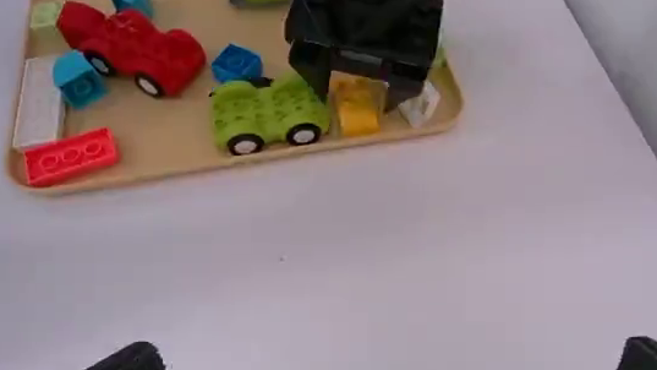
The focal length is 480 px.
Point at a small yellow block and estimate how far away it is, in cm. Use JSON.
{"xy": [354, 98], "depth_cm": 42.1}
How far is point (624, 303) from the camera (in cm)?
37.0
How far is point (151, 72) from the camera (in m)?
0.401
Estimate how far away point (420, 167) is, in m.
0.416
